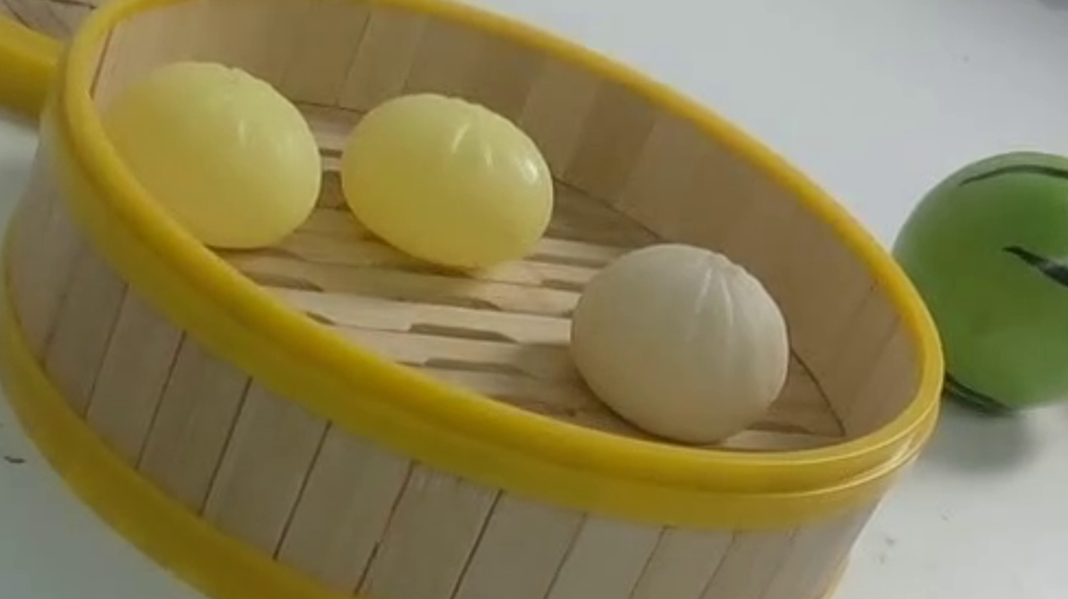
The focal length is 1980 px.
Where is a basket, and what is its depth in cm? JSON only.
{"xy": [305, 402], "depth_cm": 39.1}
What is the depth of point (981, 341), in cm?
57.5
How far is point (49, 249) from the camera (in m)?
0.44
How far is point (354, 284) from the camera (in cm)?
47.7
